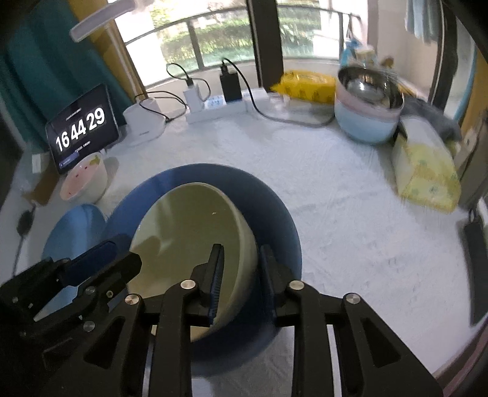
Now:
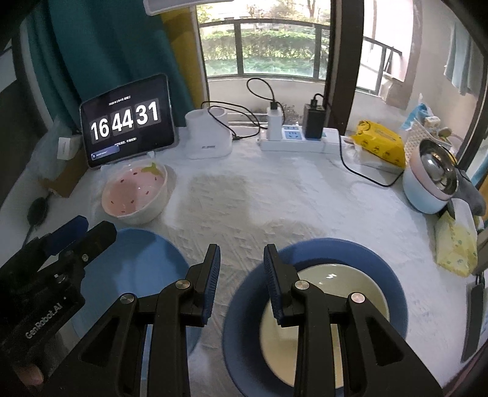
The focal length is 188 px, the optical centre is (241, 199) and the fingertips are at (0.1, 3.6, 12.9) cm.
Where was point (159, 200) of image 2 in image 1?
[97, 180]
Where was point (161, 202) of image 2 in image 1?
[99, 182]
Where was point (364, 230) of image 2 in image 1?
[283, 168]
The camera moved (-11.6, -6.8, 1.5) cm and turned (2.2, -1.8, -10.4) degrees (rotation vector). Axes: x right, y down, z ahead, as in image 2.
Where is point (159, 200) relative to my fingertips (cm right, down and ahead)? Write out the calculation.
Same point in image 1: (97, 180)
Lens distortion: too large to triangulate
Depth ~ 25.2 cm
Right of the camera ~ -11.7 cm
Down from the camera ~ 0.1 cm
From the fingertips = (right, down, depth) - fingertips = (-11.7, 0.1, 25.2) - (0.1, 3.6, 12.9) = (-11.8, -3.5, 12.3) cm
Between the fingers? no
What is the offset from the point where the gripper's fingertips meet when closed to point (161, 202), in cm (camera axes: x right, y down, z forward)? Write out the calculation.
Same point in image 1: (99, 182)
Lens distortion: too large to triangulate
Depth ~ 26.1 cm
Right of the camera ~ -11.9 cm
Down from the camera ~ 0.4 cm
From the fingertips = (right, down, depth) - fingertips = (-11.9, 0.4, 26.1) - (0.1, 3.6, 12.9) = (-12.0, -3.2, 13.2) cm
Between the fingers? no
